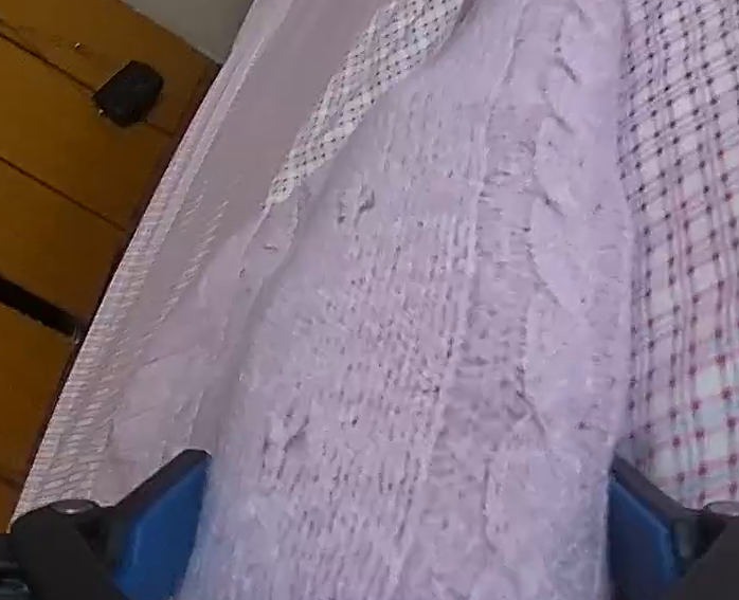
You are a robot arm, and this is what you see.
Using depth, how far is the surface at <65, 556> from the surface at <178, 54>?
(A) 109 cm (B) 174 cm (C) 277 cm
C
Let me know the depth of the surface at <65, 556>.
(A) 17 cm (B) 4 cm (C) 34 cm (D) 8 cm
D
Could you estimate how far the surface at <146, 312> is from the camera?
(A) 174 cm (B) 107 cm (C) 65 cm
C
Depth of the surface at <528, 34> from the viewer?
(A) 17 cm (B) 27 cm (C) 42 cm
A
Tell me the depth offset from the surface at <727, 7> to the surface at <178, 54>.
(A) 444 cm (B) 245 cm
B
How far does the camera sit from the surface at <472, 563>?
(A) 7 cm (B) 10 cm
B
